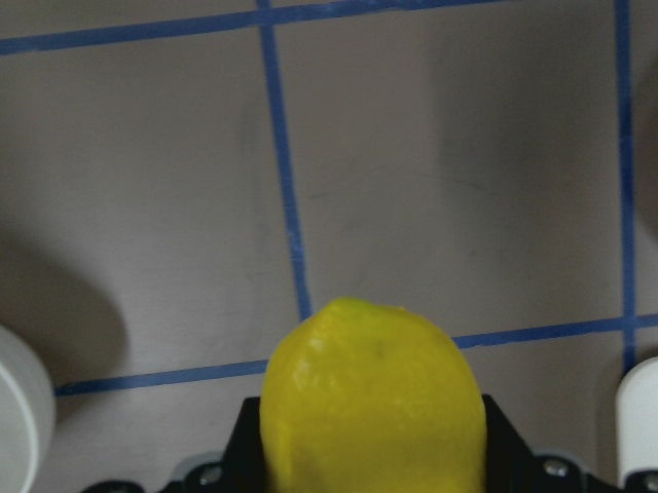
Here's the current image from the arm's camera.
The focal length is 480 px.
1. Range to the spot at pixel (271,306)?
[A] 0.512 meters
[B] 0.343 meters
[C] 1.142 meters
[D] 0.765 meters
[B]
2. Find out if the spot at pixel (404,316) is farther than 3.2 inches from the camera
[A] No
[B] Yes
[B]
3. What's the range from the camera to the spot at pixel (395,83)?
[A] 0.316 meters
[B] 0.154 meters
[A]
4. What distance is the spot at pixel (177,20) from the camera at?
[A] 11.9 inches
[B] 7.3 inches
[A]
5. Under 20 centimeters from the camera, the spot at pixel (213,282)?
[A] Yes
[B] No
[B]
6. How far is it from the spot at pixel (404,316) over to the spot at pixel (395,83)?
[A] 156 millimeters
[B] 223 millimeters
[B]
